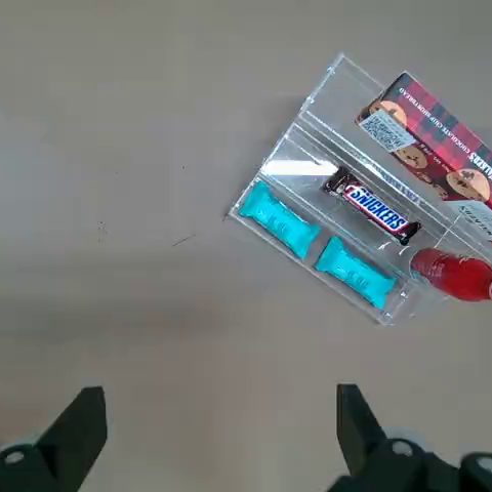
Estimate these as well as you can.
After a 400 millimetres push forward along its pointing axis, is the end effector still shy of the bottle? (Y/N) N
Checking alignment with the bottle: does the arm go left or right? Use a full sentence. To line up with the bottle, the gripper must shift right.
